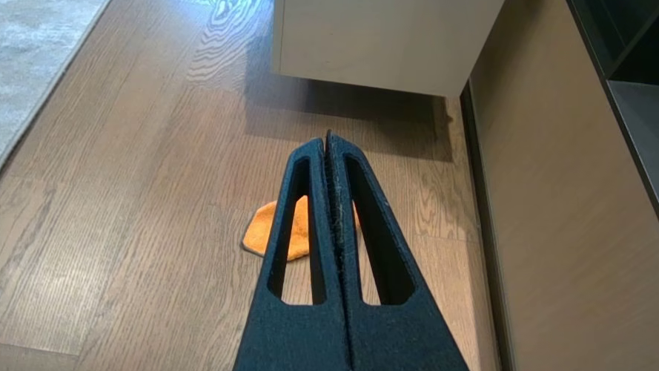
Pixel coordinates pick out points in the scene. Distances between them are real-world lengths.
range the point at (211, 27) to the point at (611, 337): 104.1 cm.
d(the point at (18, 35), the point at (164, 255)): 71.0 cm.
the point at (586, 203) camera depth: 60.1 cm.
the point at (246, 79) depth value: 107.7 cm.
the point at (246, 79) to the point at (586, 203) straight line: 74.1 cm.
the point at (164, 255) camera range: 78.8 cm.
